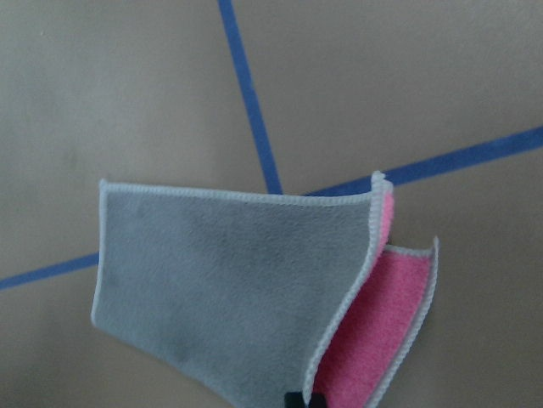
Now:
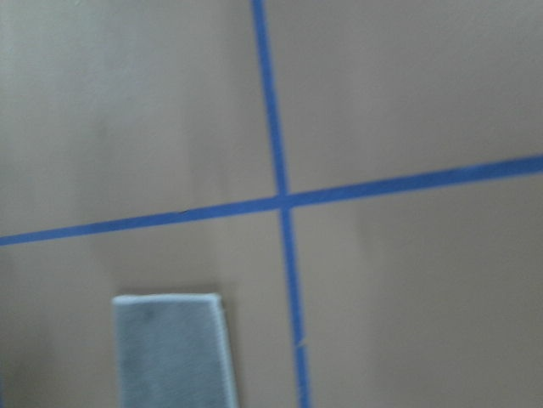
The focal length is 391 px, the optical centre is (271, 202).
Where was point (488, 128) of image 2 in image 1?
out of view
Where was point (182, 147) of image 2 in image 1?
[226, 82]
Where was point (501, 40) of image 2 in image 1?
out of view
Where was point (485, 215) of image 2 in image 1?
out of view
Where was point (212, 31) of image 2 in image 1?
out of view
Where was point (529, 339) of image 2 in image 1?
out of view
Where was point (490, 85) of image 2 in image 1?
out of view
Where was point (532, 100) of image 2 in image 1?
out of view
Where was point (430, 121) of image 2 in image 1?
out of view
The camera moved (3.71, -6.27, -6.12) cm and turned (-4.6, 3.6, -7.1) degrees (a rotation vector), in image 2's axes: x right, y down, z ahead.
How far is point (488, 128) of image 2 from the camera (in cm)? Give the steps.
Match in image 1: out of view, so can't triangulate
Estimated depth ~ 23.8 cm
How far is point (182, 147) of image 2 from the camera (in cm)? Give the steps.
Match in image 1: (226, 82)
Lens distortion: small
Without the rotation = (226, 82) rotated by (4.6, -3.6, 7.1) degrees = (217, 39)
Shift in y = 39 - 147 = -108 px
Pixels from centre = 39 - 202 = -163 px
Depth = (focal length * move down - pixels from centre * move ahead) / shift = (391 * (-6.27) - (-163) * (-6.12)) / (-108) = (-2451.57 - 997.56) / (-108) = -3449.13 / (-108) = 31.9 cm
